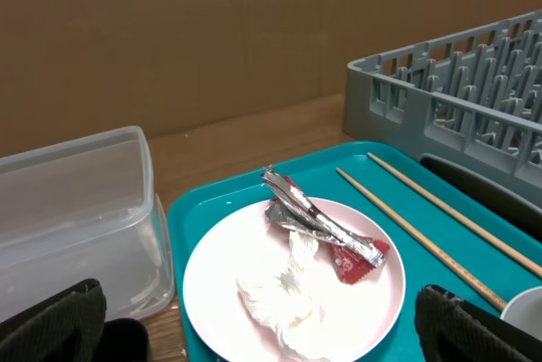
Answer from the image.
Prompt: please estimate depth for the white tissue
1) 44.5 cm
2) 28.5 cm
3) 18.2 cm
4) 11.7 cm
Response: 2

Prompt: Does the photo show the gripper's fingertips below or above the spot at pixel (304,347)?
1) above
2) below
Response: 1

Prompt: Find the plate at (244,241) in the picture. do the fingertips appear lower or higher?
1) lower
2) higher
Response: 1

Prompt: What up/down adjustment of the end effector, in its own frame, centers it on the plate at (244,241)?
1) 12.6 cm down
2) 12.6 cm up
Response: 1

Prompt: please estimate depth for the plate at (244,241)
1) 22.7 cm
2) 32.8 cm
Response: 2

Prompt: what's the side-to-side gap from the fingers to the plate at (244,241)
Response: 1.7 cm to the left

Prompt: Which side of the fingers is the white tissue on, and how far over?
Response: 1.2 cm to the right

